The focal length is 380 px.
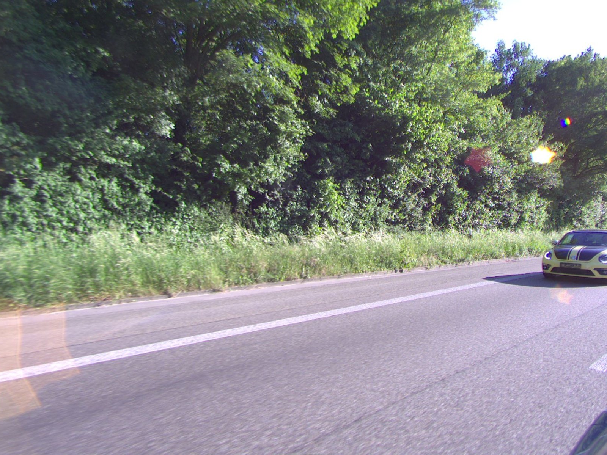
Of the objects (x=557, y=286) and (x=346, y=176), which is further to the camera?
(x=346, y=176)

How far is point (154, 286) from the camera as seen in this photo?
7.76 meters

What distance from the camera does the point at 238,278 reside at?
890 centimetres

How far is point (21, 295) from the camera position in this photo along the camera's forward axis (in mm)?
6374

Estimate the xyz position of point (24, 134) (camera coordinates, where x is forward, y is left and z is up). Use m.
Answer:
(9.38, 6.81, 2.21)

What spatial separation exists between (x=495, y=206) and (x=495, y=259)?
870 centimetres

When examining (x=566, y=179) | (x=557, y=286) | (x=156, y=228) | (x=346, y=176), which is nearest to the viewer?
(x=557, y=286)

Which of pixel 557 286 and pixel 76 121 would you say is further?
pixel 76 121

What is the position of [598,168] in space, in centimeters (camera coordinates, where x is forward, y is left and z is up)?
(3969, -3185, 614)

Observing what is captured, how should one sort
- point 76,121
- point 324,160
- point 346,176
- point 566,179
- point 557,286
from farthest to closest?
point 566,179
point 346,176
point 324,160
point 76,121
point 557,286

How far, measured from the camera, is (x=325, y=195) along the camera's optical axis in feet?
47.0

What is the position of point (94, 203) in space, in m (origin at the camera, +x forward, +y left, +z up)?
(10.10, 5.52, 0.61)

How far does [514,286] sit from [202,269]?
7609 millimetres

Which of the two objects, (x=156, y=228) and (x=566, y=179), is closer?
(x=156, y=228)

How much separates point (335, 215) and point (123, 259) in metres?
8.69

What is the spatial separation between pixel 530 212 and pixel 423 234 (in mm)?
13696

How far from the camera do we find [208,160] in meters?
12.0

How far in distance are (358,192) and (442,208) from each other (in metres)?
6.63

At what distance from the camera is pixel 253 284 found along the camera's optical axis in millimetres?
8952

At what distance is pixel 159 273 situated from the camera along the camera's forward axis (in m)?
7.82

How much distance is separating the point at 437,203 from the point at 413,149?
5.75 m

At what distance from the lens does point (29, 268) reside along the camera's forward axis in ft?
21.6

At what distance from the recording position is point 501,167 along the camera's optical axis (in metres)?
23.2
